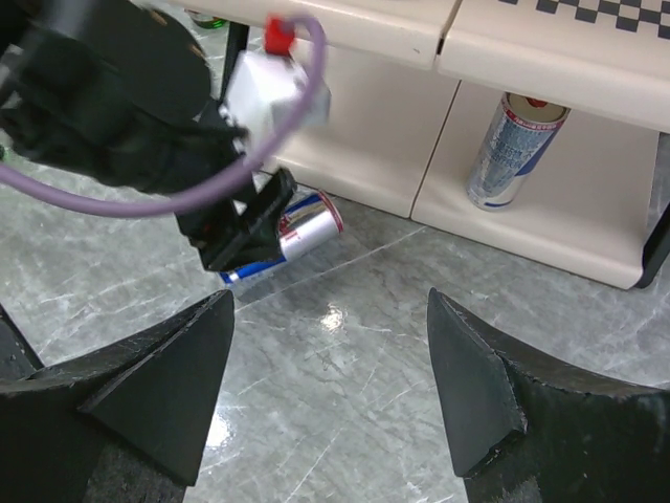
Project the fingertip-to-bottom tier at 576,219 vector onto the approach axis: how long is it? 213 mm.
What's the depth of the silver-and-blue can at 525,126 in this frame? 318 mm.
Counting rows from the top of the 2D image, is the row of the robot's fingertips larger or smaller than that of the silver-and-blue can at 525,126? Larger.
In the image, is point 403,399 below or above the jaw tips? Below.
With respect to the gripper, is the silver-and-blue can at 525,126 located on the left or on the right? Right.
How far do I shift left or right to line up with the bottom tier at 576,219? 243 mm to the right.
